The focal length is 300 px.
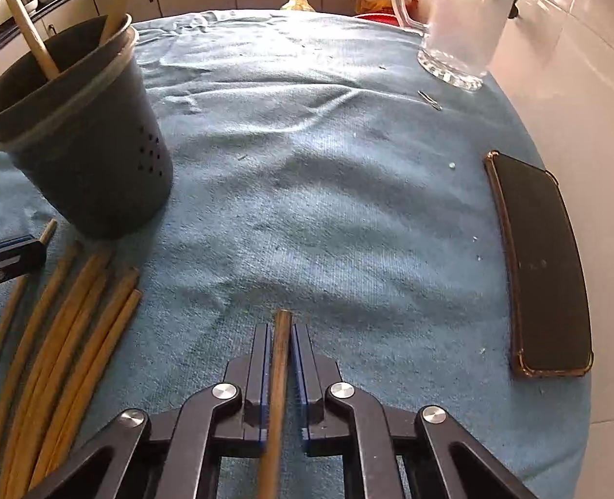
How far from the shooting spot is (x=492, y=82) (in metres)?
0.27

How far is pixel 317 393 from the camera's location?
7.9 centimetres

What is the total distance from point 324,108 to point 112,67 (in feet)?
0.51

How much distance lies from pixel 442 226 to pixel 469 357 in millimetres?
75

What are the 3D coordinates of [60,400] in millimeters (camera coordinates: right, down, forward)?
(-121, 76, 96)

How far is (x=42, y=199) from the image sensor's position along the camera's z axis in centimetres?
15.1

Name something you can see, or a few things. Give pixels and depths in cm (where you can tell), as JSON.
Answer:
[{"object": "glass jug", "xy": [455, 17]}, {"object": "blue cloth", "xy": [329, 152], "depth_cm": 17.9}, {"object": "phone", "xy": [538, 269]}]

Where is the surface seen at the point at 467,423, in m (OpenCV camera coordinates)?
(0.081, 0.083, 0.113)

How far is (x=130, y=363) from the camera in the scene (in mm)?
114

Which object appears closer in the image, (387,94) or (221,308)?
(221,308)

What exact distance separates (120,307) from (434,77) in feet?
1.09

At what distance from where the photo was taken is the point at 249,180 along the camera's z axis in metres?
0.17

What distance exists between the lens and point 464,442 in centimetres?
5.4

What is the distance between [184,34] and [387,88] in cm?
25.4

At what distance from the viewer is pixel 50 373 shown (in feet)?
0.33

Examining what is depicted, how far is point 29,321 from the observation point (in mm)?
109

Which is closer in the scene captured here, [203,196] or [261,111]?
[203,196]

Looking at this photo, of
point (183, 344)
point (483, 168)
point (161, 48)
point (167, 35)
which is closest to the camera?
point (183, 344)
